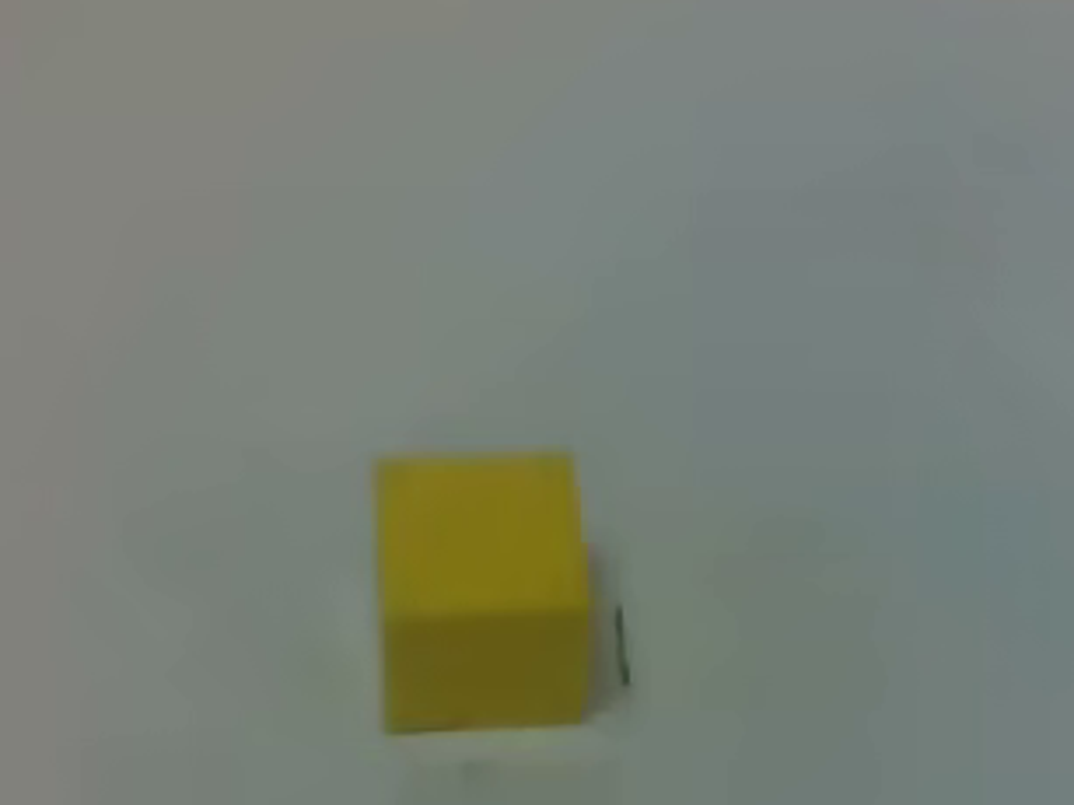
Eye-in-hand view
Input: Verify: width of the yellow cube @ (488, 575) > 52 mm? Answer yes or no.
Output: No
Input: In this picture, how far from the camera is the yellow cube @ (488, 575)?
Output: Looks like 389 mm.
